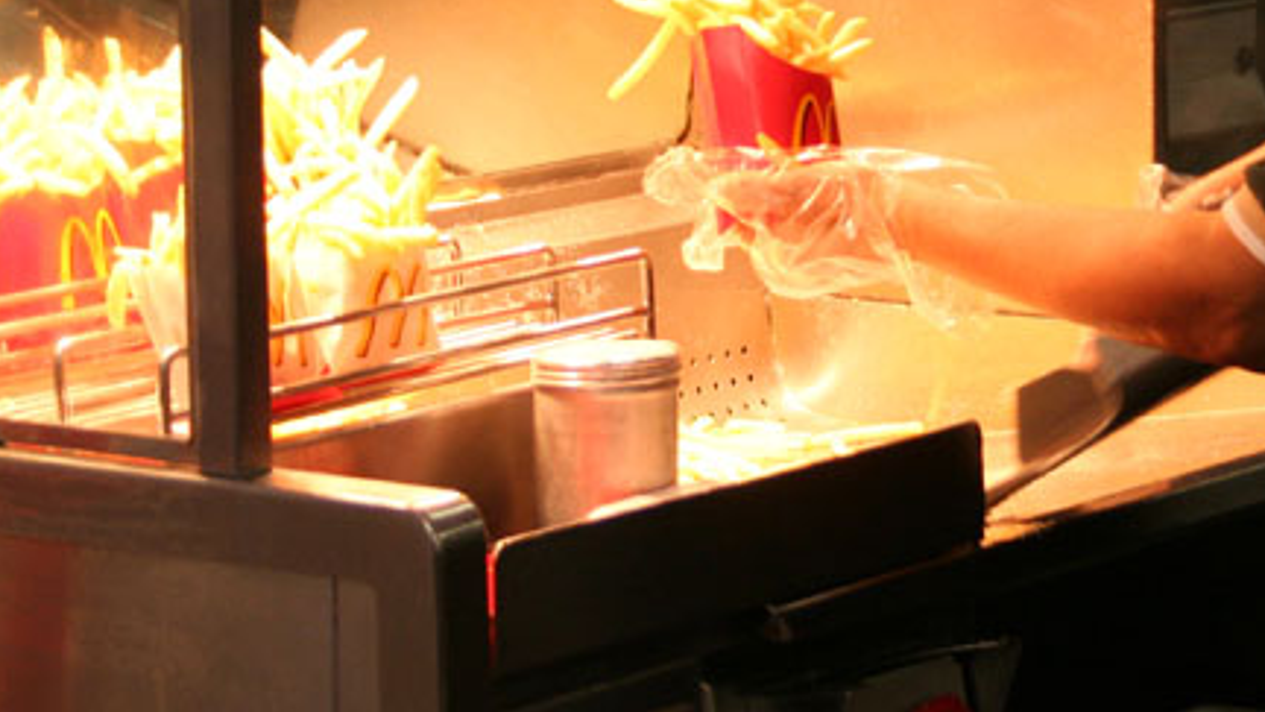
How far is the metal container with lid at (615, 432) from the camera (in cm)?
205.7
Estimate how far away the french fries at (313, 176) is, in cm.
214.6
